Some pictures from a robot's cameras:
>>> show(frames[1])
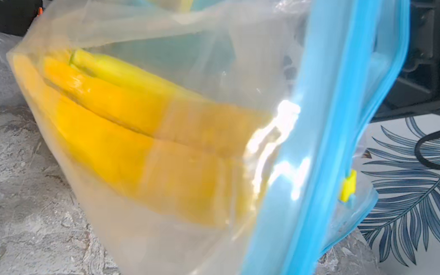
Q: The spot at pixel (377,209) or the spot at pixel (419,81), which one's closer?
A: spot at pixel (419,81)
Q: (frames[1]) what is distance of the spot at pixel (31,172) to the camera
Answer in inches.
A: 9.2
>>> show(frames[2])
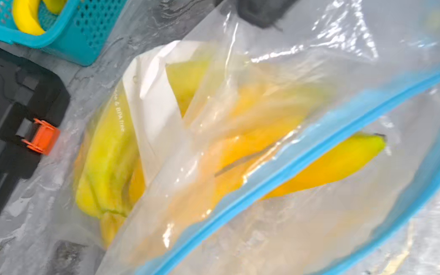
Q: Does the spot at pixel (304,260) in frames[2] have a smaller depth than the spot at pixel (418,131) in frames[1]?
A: Yes
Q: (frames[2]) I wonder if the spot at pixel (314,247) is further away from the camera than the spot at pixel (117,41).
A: No
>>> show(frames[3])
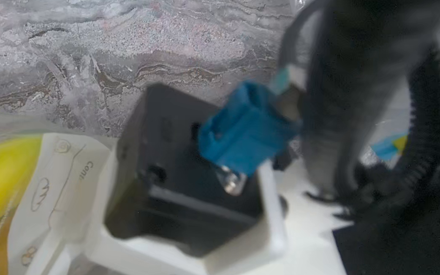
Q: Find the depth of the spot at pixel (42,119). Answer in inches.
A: 8.6
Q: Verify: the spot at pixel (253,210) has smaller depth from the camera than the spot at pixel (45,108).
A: Yes
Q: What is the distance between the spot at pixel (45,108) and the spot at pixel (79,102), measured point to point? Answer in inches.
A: 1.2
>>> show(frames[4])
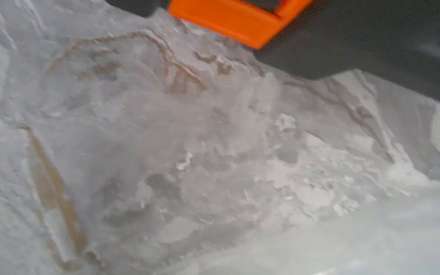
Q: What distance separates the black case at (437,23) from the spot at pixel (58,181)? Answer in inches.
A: 4.8
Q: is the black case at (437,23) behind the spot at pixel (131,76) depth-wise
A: No
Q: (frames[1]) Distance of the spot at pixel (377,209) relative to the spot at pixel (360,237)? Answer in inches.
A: 3.7
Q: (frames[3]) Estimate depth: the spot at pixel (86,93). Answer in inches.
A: 9.6
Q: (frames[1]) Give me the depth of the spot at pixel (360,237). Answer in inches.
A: 25.2
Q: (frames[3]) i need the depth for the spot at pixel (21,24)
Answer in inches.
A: 9.9
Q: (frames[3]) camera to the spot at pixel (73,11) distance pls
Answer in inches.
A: 10.9
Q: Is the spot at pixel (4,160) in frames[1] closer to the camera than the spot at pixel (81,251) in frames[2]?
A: Yes
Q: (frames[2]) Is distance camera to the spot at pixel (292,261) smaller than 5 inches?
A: No
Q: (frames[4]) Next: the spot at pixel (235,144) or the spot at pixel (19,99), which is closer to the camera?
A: spot at pixel (19,99)
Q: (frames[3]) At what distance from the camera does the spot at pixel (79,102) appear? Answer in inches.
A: 9.4
